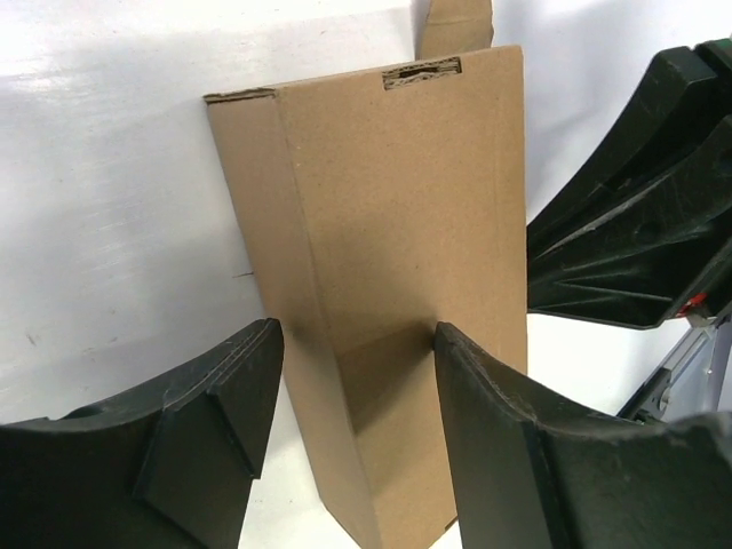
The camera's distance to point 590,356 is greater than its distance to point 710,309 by 7.4 inches.
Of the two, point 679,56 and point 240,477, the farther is point 679,56.
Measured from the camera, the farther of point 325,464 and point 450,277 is point 325,464.
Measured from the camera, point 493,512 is 3.0 inches away.
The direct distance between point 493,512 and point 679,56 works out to 6.0 inches.
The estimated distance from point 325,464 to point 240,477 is 3.0 inches.
